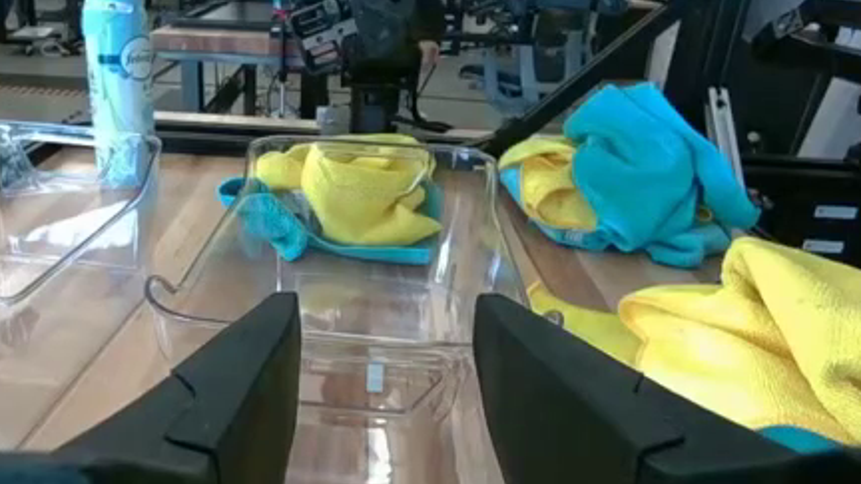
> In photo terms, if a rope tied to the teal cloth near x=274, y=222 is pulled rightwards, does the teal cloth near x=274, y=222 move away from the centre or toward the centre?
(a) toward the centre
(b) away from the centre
(a)
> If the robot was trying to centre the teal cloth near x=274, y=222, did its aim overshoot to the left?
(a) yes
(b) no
(b)
